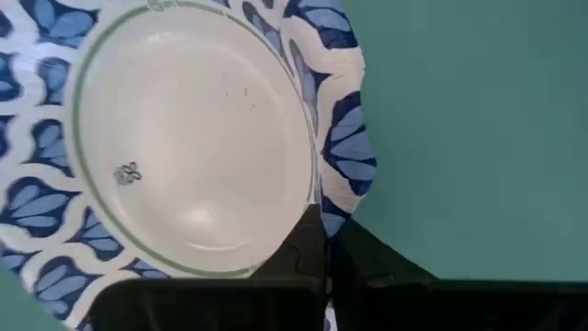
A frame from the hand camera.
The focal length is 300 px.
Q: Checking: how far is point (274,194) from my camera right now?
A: approx. 144 millimeters
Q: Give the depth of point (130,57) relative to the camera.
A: approx. 144 millimeters
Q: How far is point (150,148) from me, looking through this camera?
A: approx. 154 millimeters
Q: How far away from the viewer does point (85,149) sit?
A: approx. 154 millimeters
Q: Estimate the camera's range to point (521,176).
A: approx. 136 millimeters
